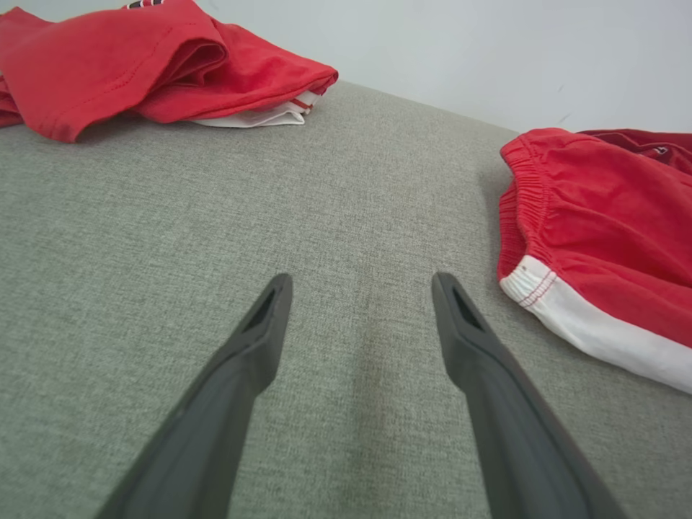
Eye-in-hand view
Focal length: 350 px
the elastic waistband at (518, 209) depth value ... 18.5 centimeters.
greater camera distance (point (644, 388), point (180, 55)) ... Point (180, 55).
distance from camera to point (667, 121) ... 51.0 centimeters.
3D dist the elastic waistband at (518, 209) to point (667, 121) ... 55.8 centimeters.
